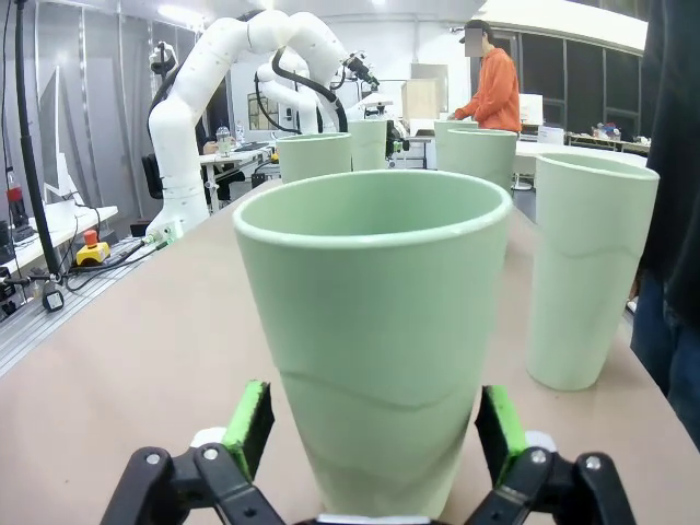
The range from the camera to the spot at (396, 194) is 16.5 centimetres.
Of the spot at (549, 277) and the spot at (62, 60), the camera is closer to the spot at (549, 277).
For the spot at (254, 345) versus the spot at (175, 88), closer to the camera is the spot at (254, 345).
The segment joining the spot at (680, 307) and the spot at (254, 345) has a length of 51.4 centimetres.
In terms of distance to the camera, between the spot at (48, 48) and the spot at (680, 307) the larger belongs to the spot at (48, 48).
